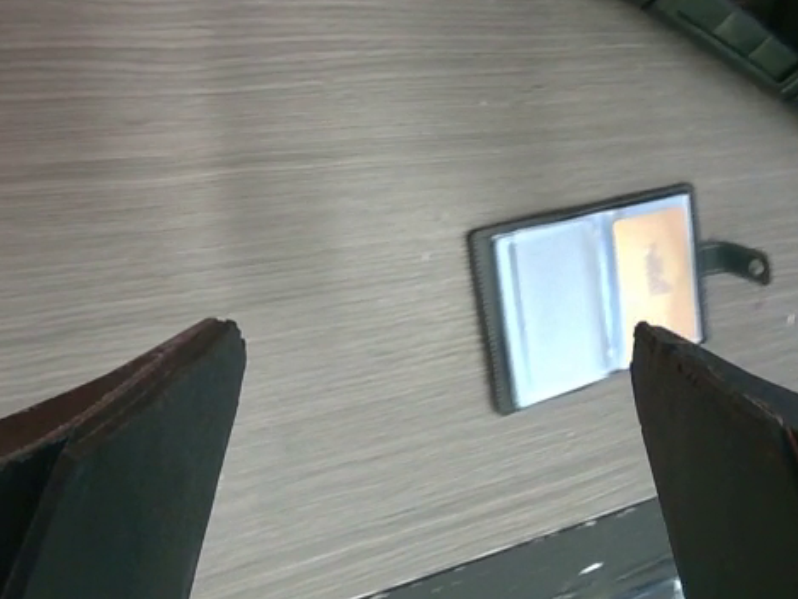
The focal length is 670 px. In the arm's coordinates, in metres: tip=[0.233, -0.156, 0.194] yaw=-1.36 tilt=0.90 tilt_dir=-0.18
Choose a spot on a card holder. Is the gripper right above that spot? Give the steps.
Card holder: at (569, 281)
Going straight down, the gripper lands at: (273, 269)
Offset right in the image ≈ 0.160 m
Offset up in the image ≈ -0.013 m
Image right, in the arm's axes = (cos(yaw), sin(yaw)) = (cos(-1.36), sin(-1.36)) = (0.209, -0.978)
Image up, in the arm's axes = (-sin(yaw), cos(yaw)) = (0.978, 0.209)
Move = offset right × image right + offset up × image up = 0.160 × (0.209, -0.978) + (-0.013) × (0.978, 0.209) = (0.021, -0.159) m
New position = tip + move = (0.233, -0.156) + (0.021, -0.159) = (0.254, -0.315) m
Distance to move = √(0.021² + (-0.159)²) = 0.160 m
Lined up (within 0.02 m)? 0.160 ≥ 0.02, so no
